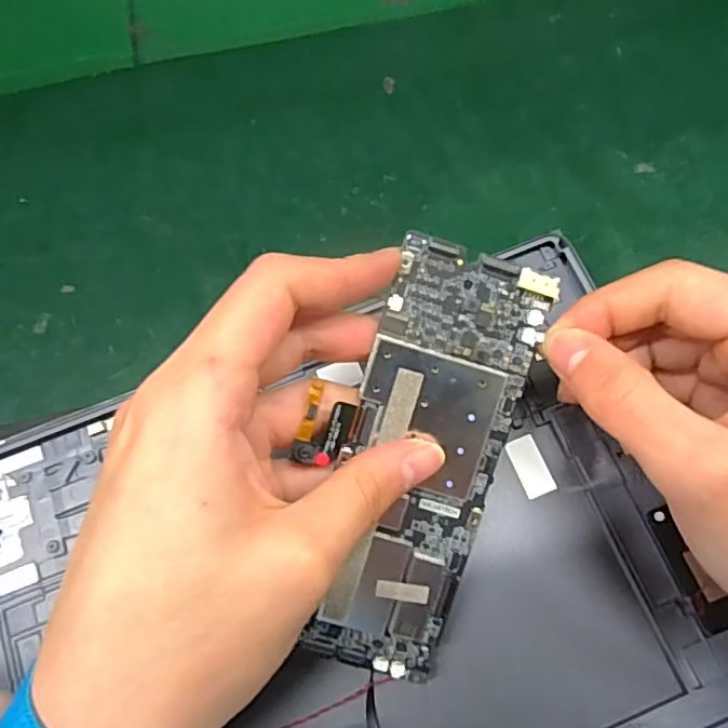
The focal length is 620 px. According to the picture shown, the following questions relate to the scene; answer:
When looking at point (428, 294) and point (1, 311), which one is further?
point (1, 311)

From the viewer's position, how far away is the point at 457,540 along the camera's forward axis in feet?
0.592

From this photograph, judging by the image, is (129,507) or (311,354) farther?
(311,354)

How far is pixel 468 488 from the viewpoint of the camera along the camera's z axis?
178mm

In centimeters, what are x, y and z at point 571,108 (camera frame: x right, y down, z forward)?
(9.9, -12.1, 29.4)

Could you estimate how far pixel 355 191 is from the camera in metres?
0.283

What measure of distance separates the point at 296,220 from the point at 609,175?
14.4 cm

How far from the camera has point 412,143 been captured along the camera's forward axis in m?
0.290

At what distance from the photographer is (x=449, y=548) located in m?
0.180

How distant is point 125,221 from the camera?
0.281 m

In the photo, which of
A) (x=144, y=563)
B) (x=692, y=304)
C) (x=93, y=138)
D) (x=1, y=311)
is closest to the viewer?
(x=144, y=563)

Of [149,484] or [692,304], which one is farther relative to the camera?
[692,304]

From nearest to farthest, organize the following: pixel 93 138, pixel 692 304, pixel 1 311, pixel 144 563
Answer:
pixel 144 563
pixel 692 304
pixel 1 311
pixel 93 138

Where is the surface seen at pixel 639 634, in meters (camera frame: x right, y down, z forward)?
(0.088, 0.086, 0.197)

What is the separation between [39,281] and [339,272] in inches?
7.04

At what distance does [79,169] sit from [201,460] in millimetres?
219

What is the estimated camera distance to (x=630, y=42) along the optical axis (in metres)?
0.302

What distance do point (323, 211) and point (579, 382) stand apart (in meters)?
0.158

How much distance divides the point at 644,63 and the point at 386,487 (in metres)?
0.259

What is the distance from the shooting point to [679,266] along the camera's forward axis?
16.4 centimetres

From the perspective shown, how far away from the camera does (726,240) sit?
269 mm

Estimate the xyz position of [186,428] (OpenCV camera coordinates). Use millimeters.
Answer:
(-37, 13, 129)

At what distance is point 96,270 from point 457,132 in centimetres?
17.6
